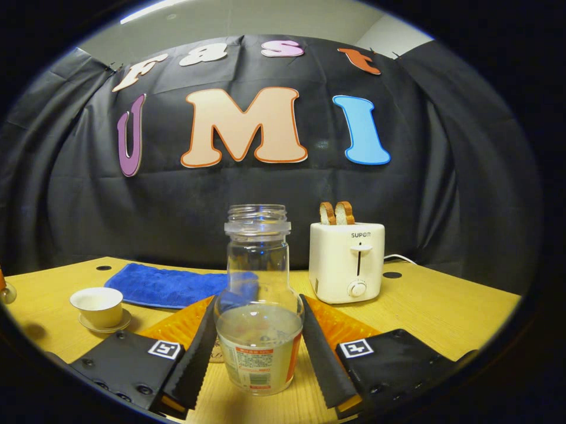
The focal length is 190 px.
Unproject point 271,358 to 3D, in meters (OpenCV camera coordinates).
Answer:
(-0.004, 0.106, 0.085)

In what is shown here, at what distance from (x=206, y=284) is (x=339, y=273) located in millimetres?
279

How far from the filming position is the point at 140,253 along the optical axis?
1.673 ft

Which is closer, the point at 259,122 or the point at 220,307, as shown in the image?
the point at 220,307

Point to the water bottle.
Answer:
(259, 307)

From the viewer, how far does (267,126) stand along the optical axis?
514mm

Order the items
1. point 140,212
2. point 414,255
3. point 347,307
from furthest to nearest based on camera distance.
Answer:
point 414,255 → point 140,212 → point 347,307

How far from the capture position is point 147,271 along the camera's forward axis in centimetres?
37.2

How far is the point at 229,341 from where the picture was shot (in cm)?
8.8

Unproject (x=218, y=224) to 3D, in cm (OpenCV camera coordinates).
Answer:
(-18.9, 4.2, 52.6)

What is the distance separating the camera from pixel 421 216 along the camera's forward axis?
0.552m

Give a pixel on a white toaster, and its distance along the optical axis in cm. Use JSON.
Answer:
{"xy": [347, 261], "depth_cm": 31.0}

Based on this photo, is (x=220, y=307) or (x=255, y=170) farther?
(x=255, y=170)

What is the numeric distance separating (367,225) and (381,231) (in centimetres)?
3.0

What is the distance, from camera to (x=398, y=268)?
0.508m

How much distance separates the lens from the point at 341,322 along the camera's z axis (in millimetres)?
96

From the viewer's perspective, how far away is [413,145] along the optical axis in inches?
21.47

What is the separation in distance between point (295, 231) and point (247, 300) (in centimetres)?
44.9

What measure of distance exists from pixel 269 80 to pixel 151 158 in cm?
52.7
